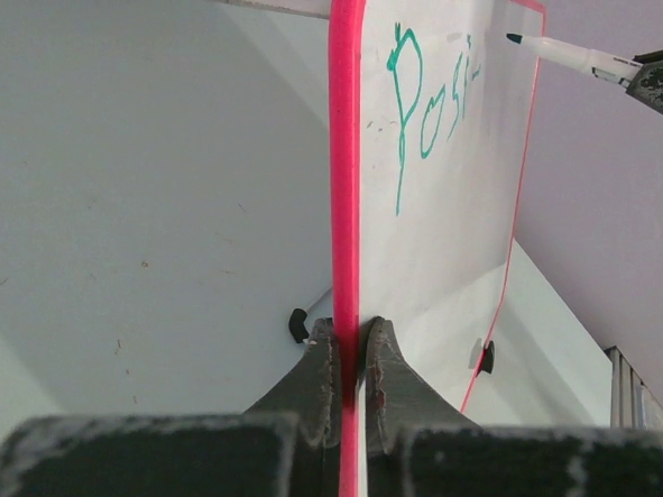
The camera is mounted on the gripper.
The marker — how far ahead of the fingertips along the approach axis? Use centimetres. A rough figure will do.
12 cm
Which way is the marker from the fingertips, left or right, and how far? Use centimetres. A rough figure will do.
right 11 cm
